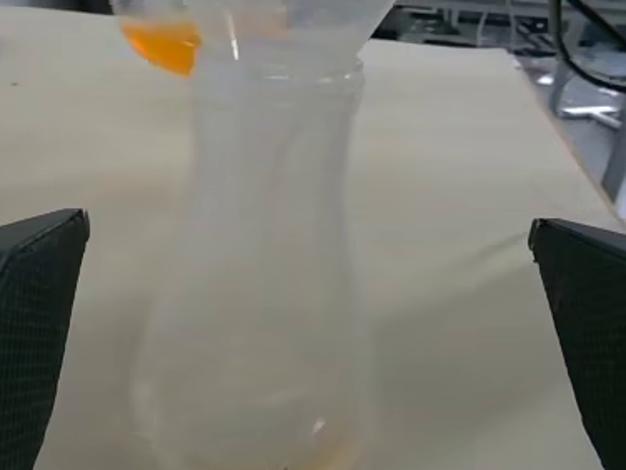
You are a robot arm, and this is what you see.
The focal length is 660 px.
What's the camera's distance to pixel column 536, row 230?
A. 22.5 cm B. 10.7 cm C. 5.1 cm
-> B
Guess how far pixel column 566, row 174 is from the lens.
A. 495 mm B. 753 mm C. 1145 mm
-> A
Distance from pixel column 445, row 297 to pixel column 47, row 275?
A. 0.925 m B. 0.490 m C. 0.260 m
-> C
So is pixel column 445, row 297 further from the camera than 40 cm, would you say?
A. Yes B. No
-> B
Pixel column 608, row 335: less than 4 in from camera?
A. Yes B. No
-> A
